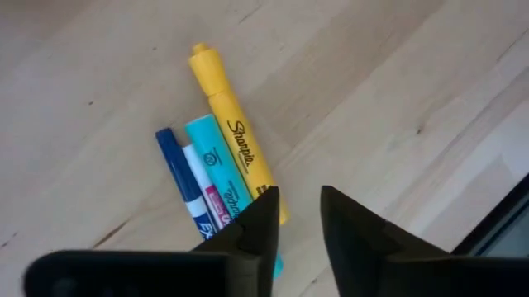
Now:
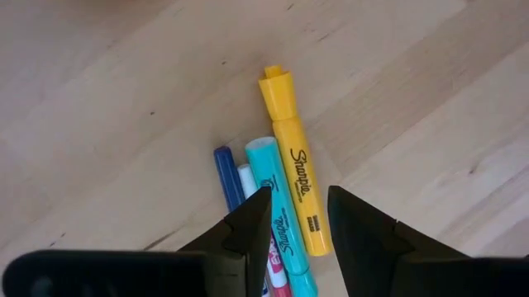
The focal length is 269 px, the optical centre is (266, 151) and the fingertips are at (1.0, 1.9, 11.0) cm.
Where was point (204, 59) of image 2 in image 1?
[134, 47]
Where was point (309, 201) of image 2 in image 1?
[255, 171]
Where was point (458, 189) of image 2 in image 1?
[408, 151]
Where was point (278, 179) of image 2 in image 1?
[219, 151]
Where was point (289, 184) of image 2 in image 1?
[234, 156]
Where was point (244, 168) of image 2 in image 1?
[187, 146]
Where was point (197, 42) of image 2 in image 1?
[125, 31]
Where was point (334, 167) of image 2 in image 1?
[280, 140]
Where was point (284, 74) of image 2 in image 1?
[208, 49]
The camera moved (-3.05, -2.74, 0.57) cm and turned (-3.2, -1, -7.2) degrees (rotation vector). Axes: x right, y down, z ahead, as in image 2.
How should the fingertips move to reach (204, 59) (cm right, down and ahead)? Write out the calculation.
Match in image 1: (134, 47)
Lens distortion: small
Corrected for the turn = (134, 47) rotated by (3.2, 1, 7.2) degrees = (152, 14)
Disparity in x = 152 - 204 = -52 px
Pixels from centre = 152 - 266 = -114 px
Depth = (focal length * move right - pixels from centre * move ahead) / disparity = (269 * (-3.05) - (-114) * 0.57) / (-52) = (-820.45 - (-64.98)) / (-52) = -755.47 / (-52) = 14.5 cm
Right of the camera = (x - centre x) * depth / focal length = (204 - 266) * 14.5 / 269 = -3.3 cm
Down from the camera = (y - centre y) * depth / focal length = (59 - 151) * 14.5 / 269 = -5.0 cm
From the fingertips = (right, down, depth) - fingertips = (-3.3, -5.0, 14.5) - (1.0, 1.9, 11.0) = (-4.3, -6.9, 3.5) cm
Between the fingers? no
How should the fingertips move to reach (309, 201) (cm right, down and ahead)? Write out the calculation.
Match in image 1: (255, 171)
Lens distortion: small
Corrected for the turn = (255, 171) rotated by (3.2, 1, 7.2) degrees = (258, 155)
Disparity in x = 258 - 309 = -51 px
Pixels from centre = 258 - 266 = -8 px
Depth = (focal length * move right - pixels from centre * move ahead) / disparity = (269 * (-3.05) - (-8) * 0.57) / (-51) = (-820.45 - (-4.56)) / (-51) = -815.89 / (-51) = 16.0 cm
Right of the camera = (x - centre x) * depth / focal length = (309 - 266) * 16.0 / 269 = 2.6 cm
Down from the camera = (y - centre y) * depth / focal length = (201 - 151) * 16.0 / 269 = 3.0 cm
From the fingertips = (right, down, depth) - fingertips = (2.6, 3.0, 16.0) - (1.0, 1.9, 11.0) = (1.6, 1.1, 5.0) cm
Between the fingers? no
